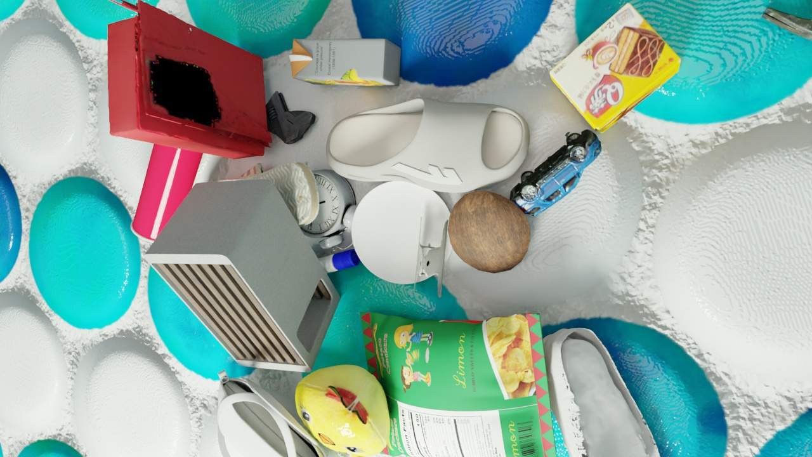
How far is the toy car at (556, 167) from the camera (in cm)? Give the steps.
Edge pixels: (519, 206), (597, 136)
Actual size parallel to the image plane ≈ 12.0 cm
Apparent size = sqrt((597 - 519)^2 + (206 - 136)^2) = 105 px
Focal length ≈ 580 px
Depth = focal length * actual size / apparent size = 580 * 12.0 / 105 = 66.3 cm
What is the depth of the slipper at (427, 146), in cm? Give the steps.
Edge pixels: (327, 137), (528, 153)
Actual size parallel to the image plane ≈ 24.1 cm
Apparent size = sqrt((528 - 327)^2 + (153 - 137)^2) = 202 px
Depth = focal length * actual size / apparent size = 580 * 24.1 / 202 = 69.2 cm
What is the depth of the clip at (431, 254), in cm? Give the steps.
Edge pixels: (447, 220), (439, 297)
Actual size parallel to the image plane ≈ 9.6 cm
Apparent size = sqrt((447 - 439)^2 + (297 - 220)^2) = 77 px
Depth = focal length * actual size / apparent size = 580 * 9.6 / 77 = 72.3 cm
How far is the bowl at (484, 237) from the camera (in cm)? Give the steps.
Edge pixels: (448, 232), (530, 232)
Actual size parallel to the image plane ≈ 9.8 cm
Apparent size = 530 - 448 = 82 px
Depth = focal length * actual size / apparent size = 580 * 9.8 / 82 = 69.3 cm
